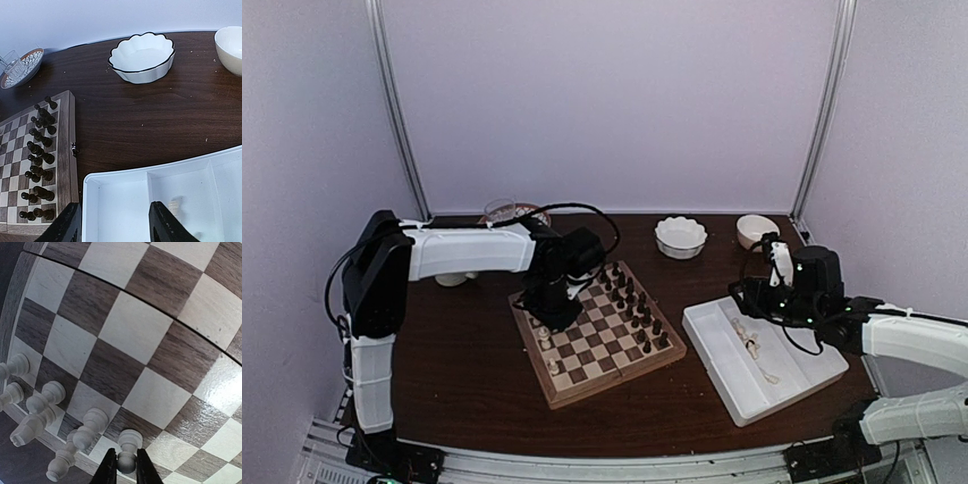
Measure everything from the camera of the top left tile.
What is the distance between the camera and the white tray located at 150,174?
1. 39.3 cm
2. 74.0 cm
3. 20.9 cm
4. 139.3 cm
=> 3
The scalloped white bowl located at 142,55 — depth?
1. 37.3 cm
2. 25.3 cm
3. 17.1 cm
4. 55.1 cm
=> 1
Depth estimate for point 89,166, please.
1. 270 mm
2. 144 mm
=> 1
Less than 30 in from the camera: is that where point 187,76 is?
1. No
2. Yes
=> 2
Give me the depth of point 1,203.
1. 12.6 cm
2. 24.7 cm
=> 2
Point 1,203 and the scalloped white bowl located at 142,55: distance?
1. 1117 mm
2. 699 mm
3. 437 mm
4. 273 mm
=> 3
